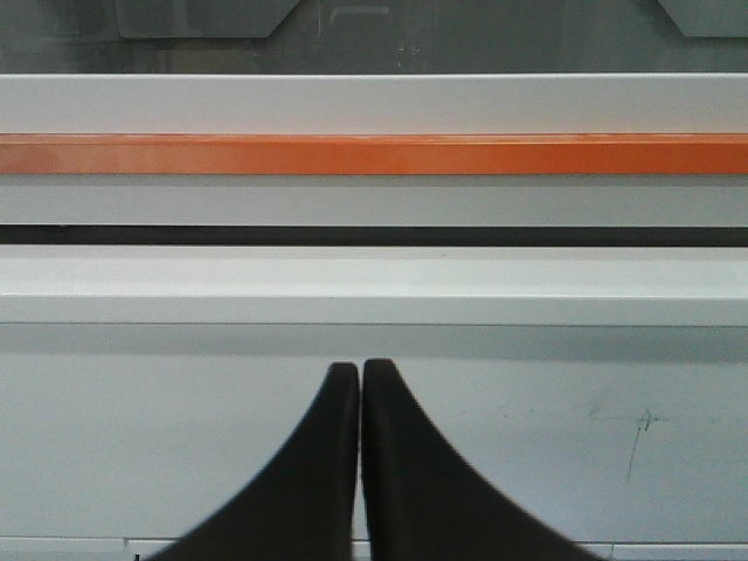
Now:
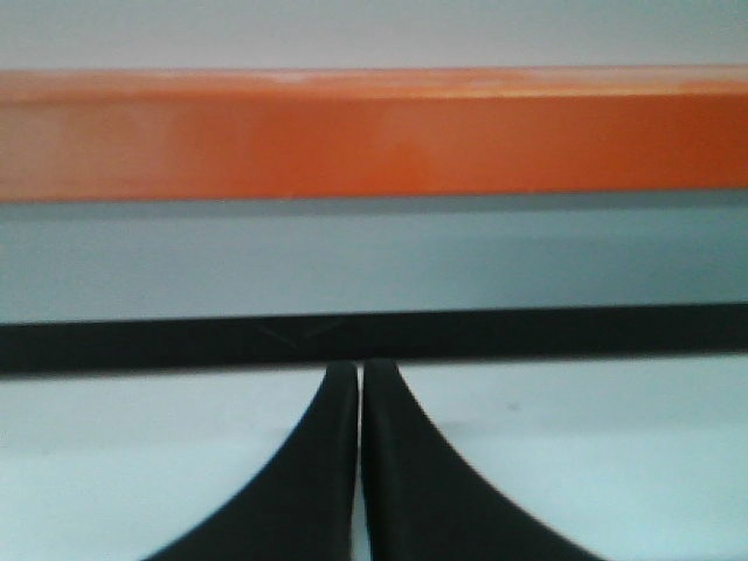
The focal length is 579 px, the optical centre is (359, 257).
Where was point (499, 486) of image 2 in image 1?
[453, 288]
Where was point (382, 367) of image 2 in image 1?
on the gripper
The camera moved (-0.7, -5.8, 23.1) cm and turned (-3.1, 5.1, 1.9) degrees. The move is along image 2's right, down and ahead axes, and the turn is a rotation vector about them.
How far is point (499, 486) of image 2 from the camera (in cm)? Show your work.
Match in image 1: (453, 288)
Lens distortion: small
Corrected for the turn = (453, 288) rotated by (3.1, -5.1, -1.9) degrees = (401, 254)
Shift in y = 254 - 486 = -232 px
Pixels from centre = 254 - 257 = -3 px
Depth = (focal length * move down - pixels from centre * move ahead) / shift = (579 * (-5.8) - (-3) * 23.1) / (-232) = (-3358.2 - (-69.3)) / (-232) = -3288.9 / (-232) = 14.2 cm
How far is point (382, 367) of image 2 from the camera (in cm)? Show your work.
Match in image 1: it moves with the camera, so can't triangulate
Depth ~ 11.2 cm
